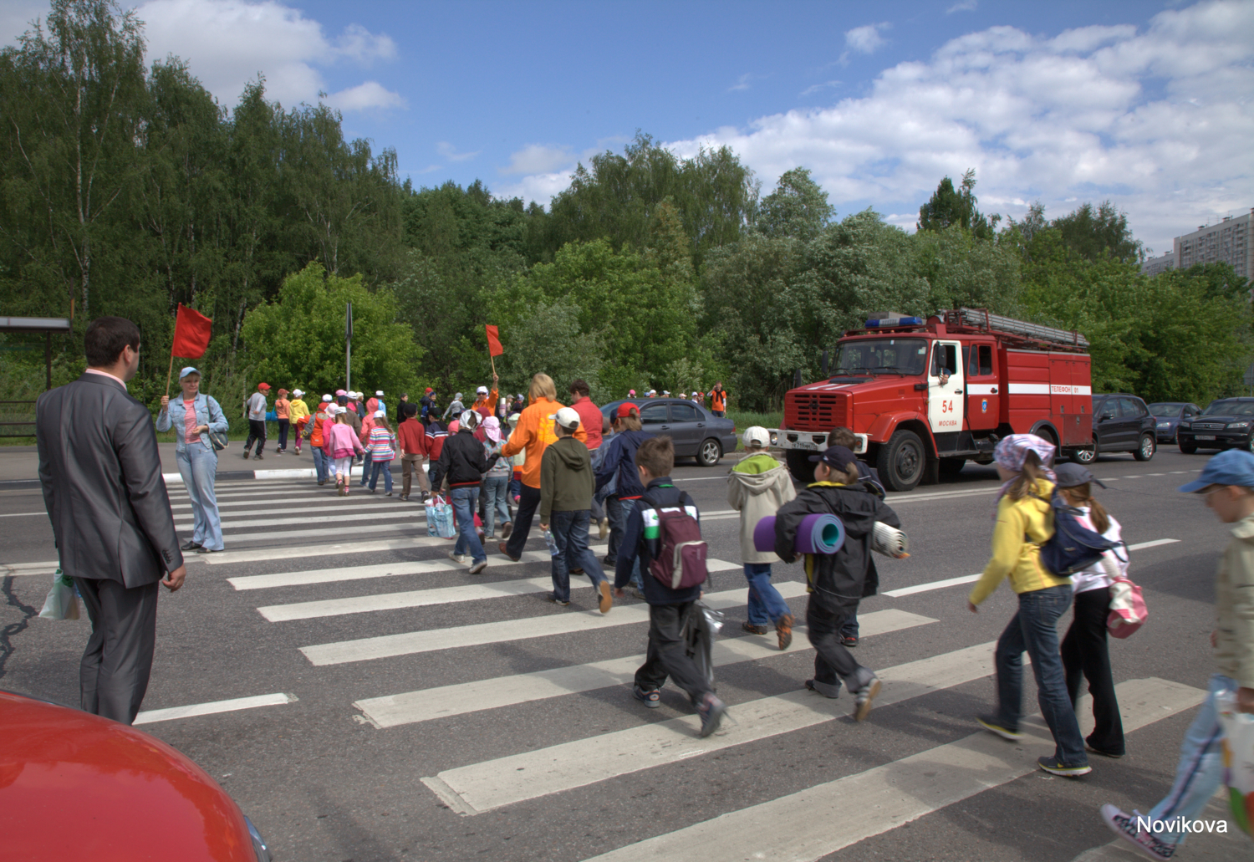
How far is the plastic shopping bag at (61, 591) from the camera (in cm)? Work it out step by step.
Edge pixels: (59, 569), (59, 619)
Real size ≈ 23.7 cm
Size in the image = 619 - 569 = 50 px
Focal length ≈ 810 px
Distance from the camera = focal length * real size / size in the image = 810 * 23.7 / 50 = 383.9 cm
